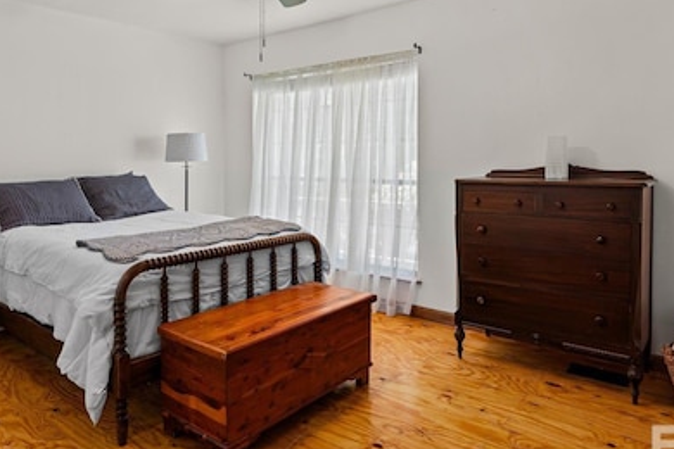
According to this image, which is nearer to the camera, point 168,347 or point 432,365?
point 168,347

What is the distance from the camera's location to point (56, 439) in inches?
88.0

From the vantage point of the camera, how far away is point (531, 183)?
3009 mm

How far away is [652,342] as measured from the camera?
129 inches

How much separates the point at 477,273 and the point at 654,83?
1.45m

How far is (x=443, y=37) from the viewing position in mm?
3751

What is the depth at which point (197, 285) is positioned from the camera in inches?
97.1

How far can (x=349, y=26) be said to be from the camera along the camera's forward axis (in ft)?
13.7

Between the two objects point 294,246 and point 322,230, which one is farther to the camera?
point 322,230

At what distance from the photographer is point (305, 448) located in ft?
7.54

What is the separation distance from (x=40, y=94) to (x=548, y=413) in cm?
388

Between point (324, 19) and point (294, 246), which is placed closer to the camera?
point (294, 246)

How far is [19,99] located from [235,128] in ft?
6.72

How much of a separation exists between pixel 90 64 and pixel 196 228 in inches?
77.9

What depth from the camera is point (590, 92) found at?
328cm

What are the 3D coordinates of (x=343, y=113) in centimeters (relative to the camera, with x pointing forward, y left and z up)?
(426, -4, 93)

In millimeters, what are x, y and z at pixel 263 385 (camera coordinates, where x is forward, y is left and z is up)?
(2200, 315, -659)

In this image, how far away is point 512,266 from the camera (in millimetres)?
3127

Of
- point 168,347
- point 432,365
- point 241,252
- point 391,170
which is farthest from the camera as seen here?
point 391,170

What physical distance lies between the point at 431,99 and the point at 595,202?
1442 millimetres

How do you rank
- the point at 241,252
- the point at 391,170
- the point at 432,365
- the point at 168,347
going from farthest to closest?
the point at 391,170 → the point at 432,365 → the point at 241,252 → the point at 168,347

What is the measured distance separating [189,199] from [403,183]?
211cm

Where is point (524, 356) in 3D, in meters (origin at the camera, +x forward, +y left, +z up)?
(3.42, -1.11, -0.78)
